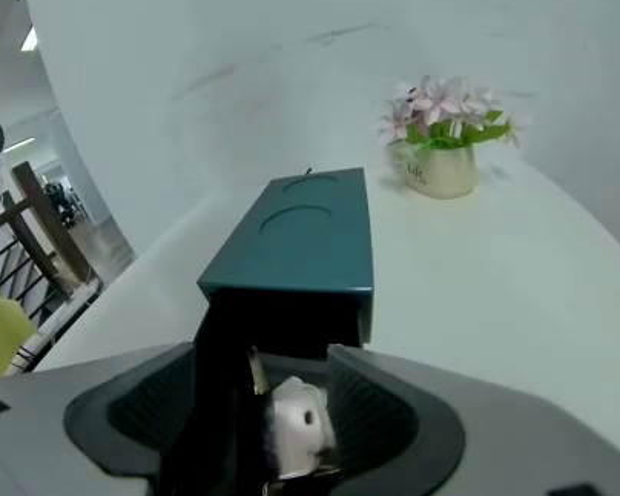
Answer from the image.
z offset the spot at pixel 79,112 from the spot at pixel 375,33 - 16.0 centimetres.
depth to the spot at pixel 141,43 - 37.1 centimetres.
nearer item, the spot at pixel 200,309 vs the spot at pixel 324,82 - The spot at pixel 200,309.
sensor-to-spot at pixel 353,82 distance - 41.0 centimetres.
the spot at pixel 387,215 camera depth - 36.5 centimetres.
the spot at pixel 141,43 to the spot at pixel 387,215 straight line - 72.4 centimetres.
